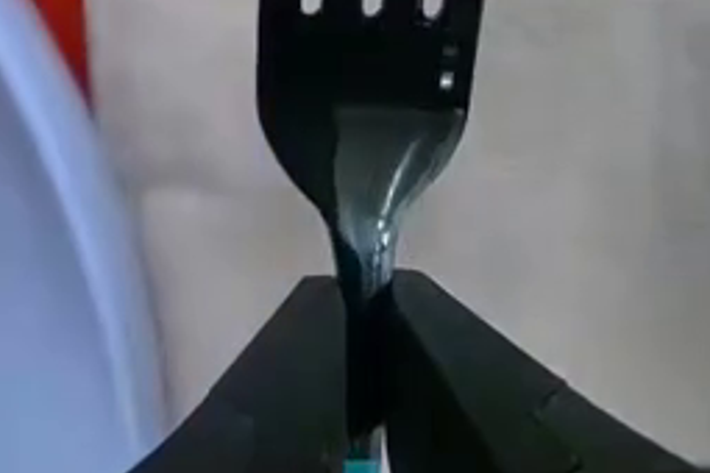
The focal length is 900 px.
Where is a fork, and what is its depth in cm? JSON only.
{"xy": [368, 73], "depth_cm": 10.2}
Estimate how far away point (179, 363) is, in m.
0.149
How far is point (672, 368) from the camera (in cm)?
11.7
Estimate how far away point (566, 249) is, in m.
0.123
